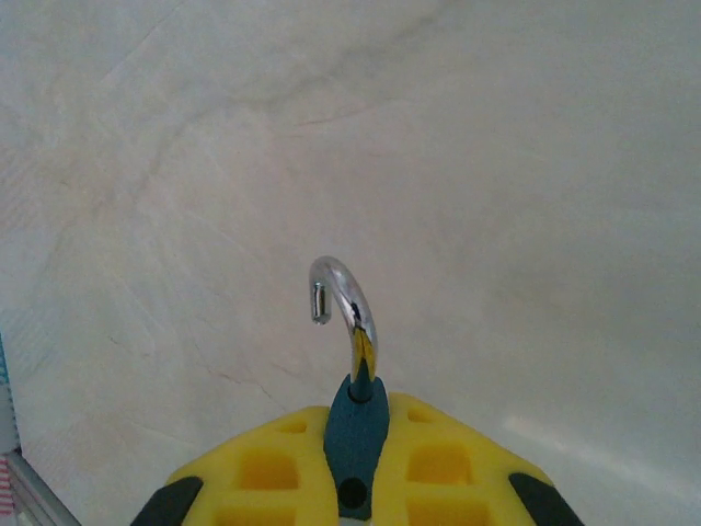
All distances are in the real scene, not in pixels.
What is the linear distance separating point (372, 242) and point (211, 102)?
9.3 centimetres

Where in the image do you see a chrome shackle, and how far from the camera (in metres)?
(349,302), 0.089 metres

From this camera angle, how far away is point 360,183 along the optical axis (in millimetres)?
140

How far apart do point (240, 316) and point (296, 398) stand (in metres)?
0.043

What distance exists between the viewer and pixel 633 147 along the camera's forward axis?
0.096 metres

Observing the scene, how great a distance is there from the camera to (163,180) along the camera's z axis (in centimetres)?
20.5

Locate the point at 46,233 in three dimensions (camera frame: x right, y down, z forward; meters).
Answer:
(-0.213, -0.022, 0.304)

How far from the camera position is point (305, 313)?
0.166 m

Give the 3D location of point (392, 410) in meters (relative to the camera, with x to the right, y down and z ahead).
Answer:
(0.009, 0.029, 0.085)

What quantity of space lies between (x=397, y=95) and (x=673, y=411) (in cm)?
10.8

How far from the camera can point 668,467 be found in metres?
0.104

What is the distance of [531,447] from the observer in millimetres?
123

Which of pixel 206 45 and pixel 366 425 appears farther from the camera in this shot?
pixel 206 45

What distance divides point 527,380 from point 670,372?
0.033m

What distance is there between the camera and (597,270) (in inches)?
4.11

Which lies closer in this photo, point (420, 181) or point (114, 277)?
point (420, 181)

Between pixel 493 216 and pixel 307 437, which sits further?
pixel 493 216

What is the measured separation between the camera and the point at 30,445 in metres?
0.435
